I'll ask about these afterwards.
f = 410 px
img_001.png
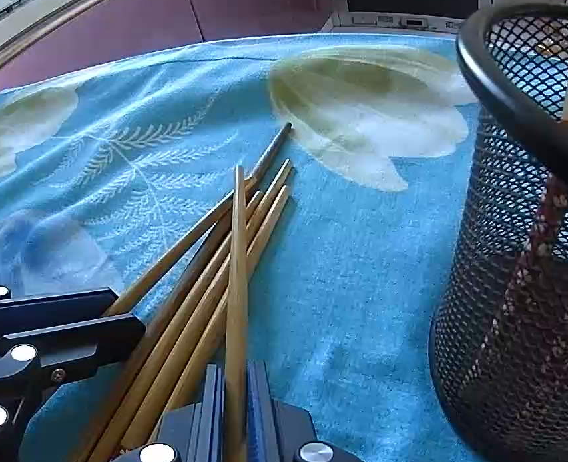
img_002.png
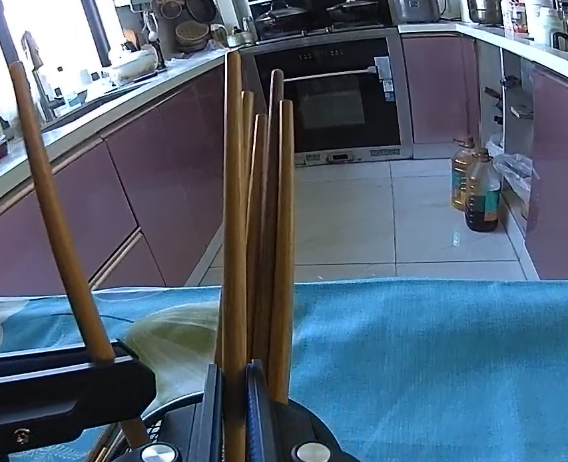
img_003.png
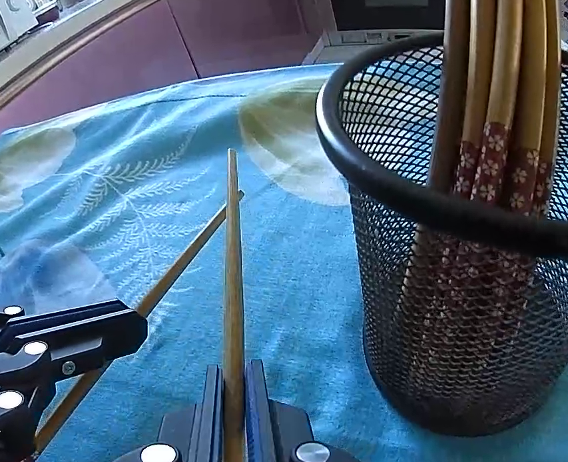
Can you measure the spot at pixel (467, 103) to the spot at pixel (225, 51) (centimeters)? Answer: The real-world distance between the spot at pixel (467, 103) and the spot at pixel (225, 51) is approximately 134.1 cm.
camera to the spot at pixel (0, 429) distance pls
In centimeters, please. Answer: The spot at pixel (0, 429) has a depth from the camera of 7.4 cm.
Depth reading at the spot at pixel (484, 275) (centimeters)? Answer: The z-distance from the camera to the spot at pixel (484, 275) is 9.6 cm.
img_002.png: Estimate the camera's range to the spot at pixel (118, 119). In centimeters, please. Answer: The range from the camera to the spot at pixel (118, 119) is 115.9 cm.
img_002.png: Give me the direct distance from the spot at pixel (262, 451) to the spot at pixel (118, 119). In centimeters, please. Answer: Between the spot at pixel (262, 451) and the spot at pixel (118, 119), the distance is 125.7 cm.
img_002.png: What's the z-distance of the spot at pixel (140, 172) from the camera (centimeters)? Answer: The z-distance from the camera to the spot at pixel (140, 172) is 125.9 cm.
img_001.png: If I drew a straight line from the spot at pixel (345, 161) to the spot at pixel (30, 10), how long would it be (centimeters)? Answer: Measured in 3D, the distance from the spot at pixel (345, 161) to the spot at pixel (30, 10) is 69.8 cm.
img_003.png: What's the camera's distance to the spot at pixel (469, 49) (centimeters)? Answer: The picture puts the spot at pixel (469, 49) at a depth of 10.1 cm.
